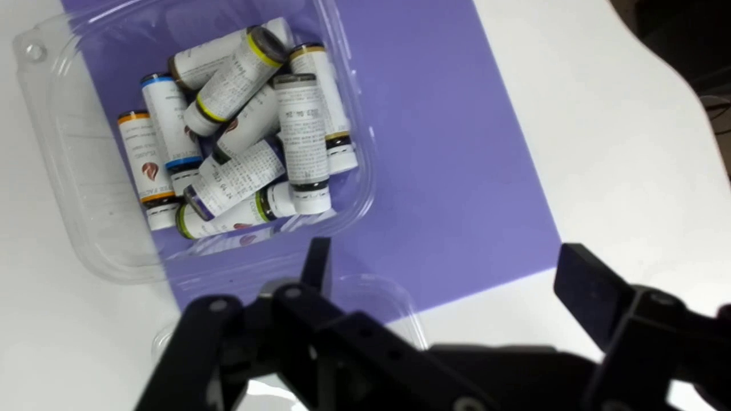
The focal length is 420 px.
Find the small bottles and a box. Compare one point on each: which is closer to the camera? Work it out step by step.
Small bottles: pixel (302, 137), depth ≈ 23.7 cm
Box: pixel (95, 194), depth ≈ 30.7 cm
Depths: 23.7 < 30.7
Closer to the camera: small bottles
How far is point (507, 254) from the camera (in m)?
0.269
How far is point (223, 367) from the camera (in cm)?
9.2
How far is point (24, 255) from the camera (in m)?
0.323
